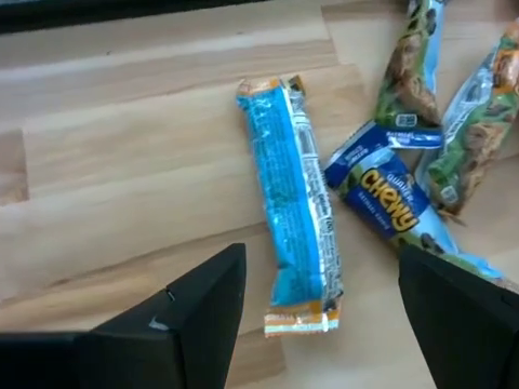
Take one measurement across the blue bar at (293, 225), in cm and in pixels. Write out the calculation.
Real size ≈ 13.4 cm
Edges: (276, 77), (306, 333)
Size in the image = √((306 - 276)² + (333 - 77)²) = 258 px
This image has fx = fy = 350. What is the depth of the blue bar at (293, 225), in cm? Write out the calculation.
Depth = focal length · real size / size in the image = 350 · 13.4 / 258 = 18.2 cm
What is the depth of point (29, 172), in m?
0.172
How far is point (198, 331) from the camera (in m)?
0.066
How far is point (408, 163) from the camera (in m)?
0.187
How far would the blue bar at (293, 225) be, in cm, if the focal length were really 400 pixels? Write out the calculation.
Depth = focal length · real size / size in the image = 400 · 13.4 / 258 = 20.8 cm
